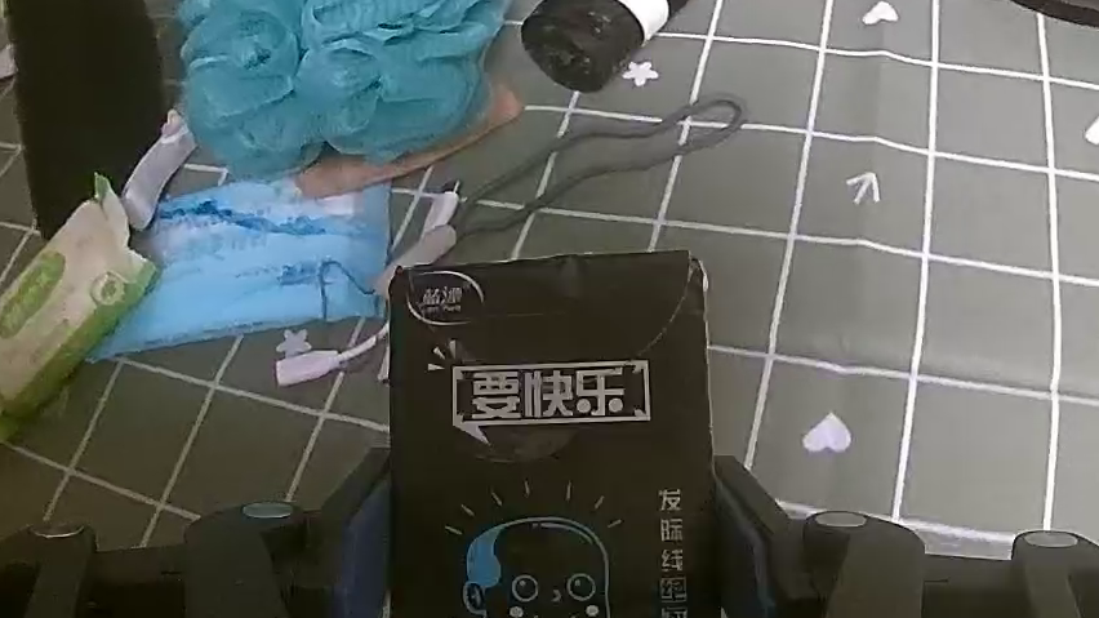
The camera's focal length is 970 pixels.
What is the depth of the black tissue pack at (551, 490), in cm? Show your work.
Real span ≈ 4.3 cm
Edges: (392, 497), (714, 484)
Span in pixels = √((714 − 392)² + (497 − 484)²) = 322 px
Depth = focal length × real span / span in pixels = 970 × 4.3 / 322 = 13.0 cm
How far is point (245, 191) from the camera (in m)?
0.377
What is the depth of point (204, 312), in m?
0.346
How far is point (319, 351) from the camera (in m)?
0.339
